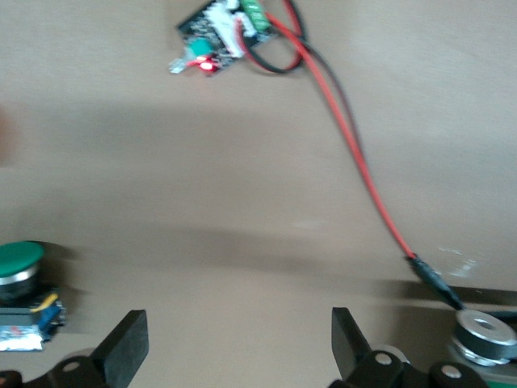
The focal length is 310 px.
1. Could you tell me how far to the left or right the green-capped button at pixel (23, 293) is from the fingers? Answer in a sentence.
It comes to 0.162m left.
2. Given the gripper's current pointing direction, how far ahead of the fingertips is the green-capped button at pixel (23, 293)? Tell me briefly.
0.060m ahead.
